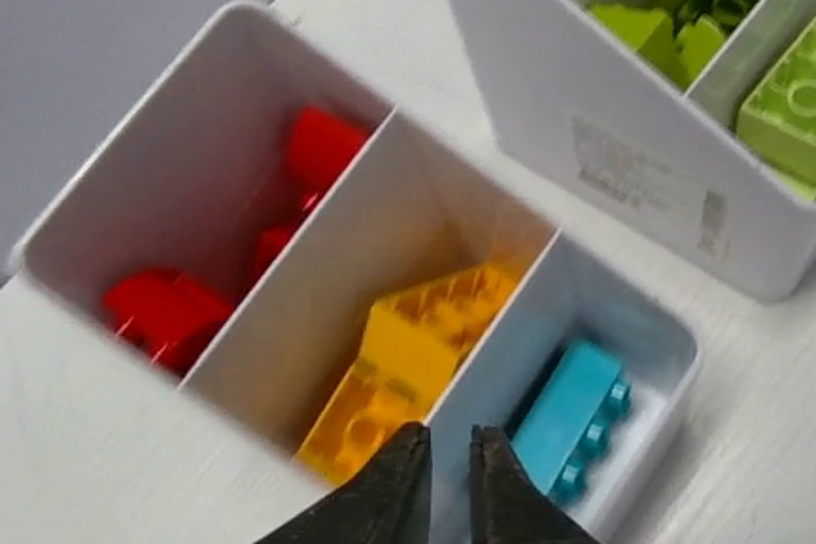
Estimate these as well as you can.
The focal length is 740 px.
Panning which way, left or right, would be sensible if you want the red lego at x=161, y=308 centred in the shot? Left
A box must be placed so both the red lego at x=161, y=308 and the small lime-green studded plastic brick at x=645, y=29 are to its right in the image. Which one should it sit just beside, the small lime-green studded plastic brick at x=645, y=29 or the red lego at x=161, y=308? The red lego
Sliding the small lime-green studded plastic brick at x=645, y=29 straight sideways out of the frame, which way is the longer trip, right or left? Left
